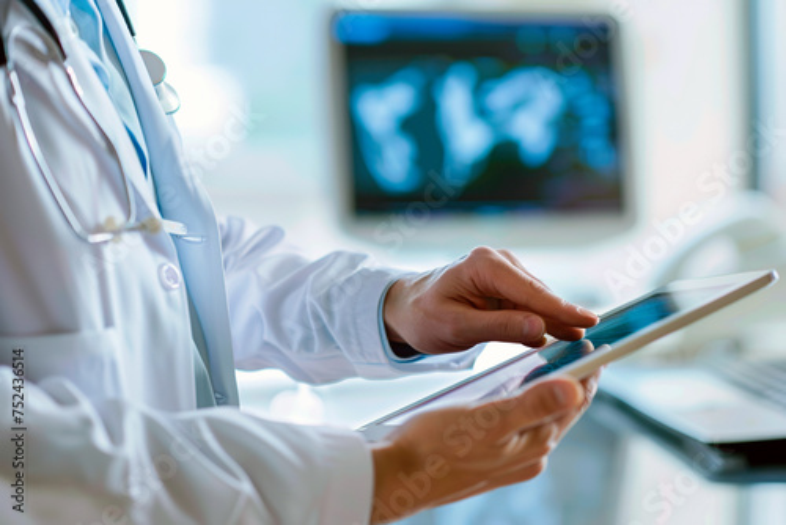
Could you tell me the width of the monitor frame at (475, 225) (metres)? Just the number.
0.41
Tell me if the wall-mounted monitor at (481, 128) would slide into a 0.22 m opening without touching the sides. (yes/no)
No.
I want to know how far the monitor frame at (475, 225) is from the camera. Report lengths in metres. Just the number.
1.58
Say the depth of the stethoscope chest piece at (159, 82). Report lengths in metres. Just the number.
0.92
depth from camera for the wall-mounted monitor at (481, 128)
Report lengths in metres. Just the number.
1.54
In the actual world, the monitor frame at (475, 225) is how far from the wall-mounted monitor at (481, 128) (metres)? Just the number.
0.14
